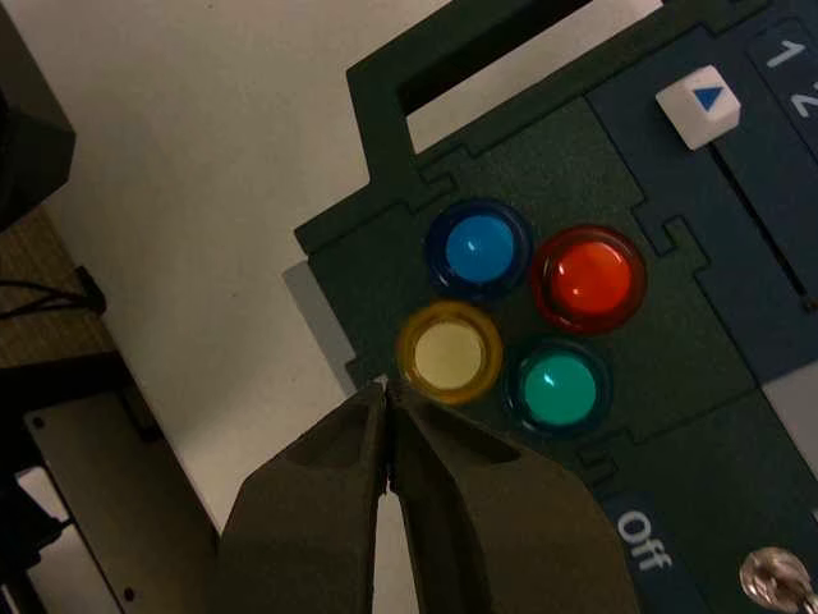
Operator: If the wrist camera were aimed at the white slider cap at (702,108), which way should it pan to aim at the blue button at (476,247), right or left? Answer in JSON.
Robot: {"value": "left"}
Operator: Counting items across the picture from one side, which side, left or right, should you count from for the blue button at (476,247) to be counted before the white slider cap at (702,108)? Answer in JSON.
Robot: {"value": "left"}
